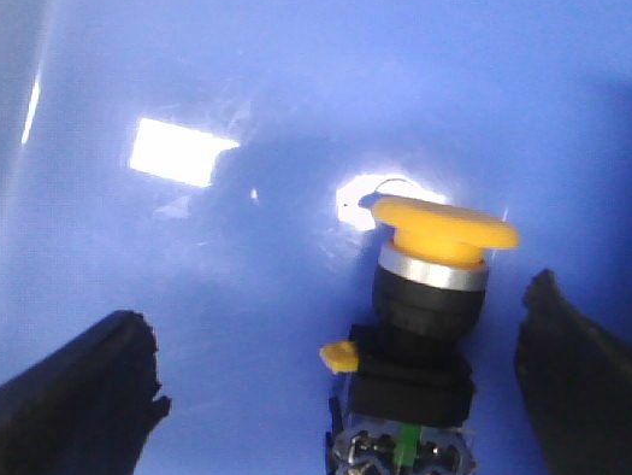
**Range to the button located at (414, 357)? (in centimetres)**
The button located at (414, 357) sits about 15.2 cm away.

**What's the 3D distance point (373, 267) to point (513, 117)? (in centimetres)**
Close to 6.3 cm.

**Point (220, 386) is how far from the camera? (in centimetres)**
It's 18.2 cm away.

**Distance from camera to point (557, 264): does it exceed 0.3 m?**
no

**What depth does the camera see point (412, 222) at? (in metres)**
Somewhere near 0.148 m.

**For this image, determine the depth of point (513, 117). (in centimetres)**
It's roughly 18.0 cm from the lens.

